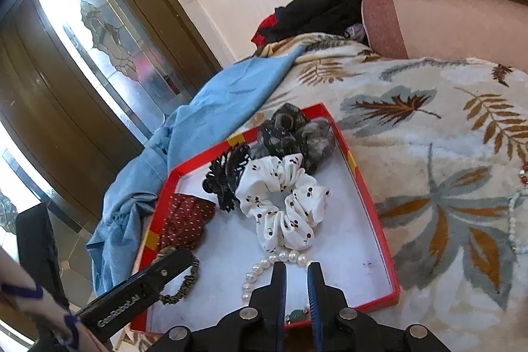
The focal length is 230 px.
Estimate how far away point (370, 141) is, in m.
0.25
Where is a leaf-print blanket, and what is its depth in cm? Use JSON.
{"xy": [442, 137], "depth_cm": 20.6}
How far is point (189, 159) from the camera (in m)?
0.34
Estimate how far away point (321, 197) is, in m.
0.18
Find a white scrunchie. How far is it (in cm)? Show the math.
Pixel: (265, 175)
Edge pixels: (261, 158), (310, 245)
Size in the image = sqrt((310 - 261)**2 + (245 - 158)**2) = 100 px
Physical size ~ 8.7 cm
Depth = focal length * physical size / size in the image = 230 * 8.7 / 100 = 20.0 cm
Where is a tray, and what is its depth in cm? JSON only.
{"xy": [350, 248], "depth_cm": 17.6}
